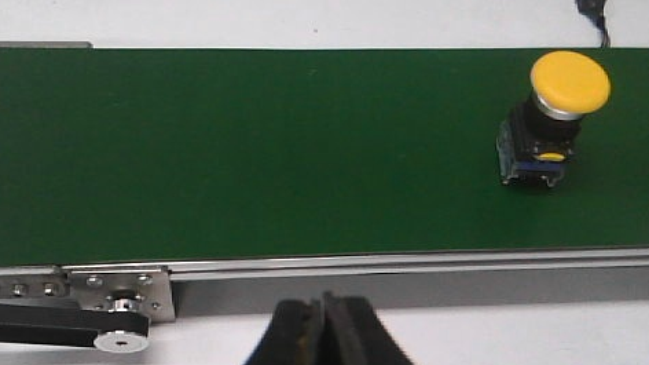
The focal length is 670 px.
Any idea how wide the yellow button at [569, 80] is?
Approximately 37 millimetres.
